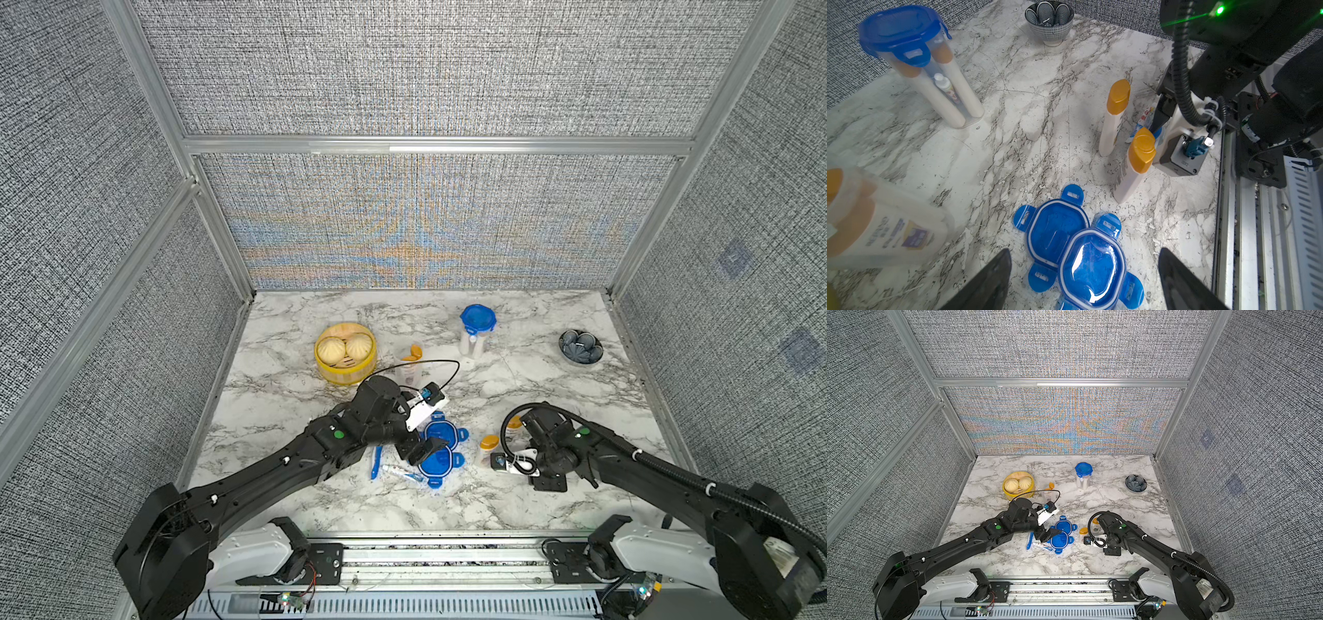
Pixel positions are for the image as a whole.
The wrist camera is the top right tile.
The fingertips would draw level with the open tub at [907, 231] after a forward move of 2.4 in.
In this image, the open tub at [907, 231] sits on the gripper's left.
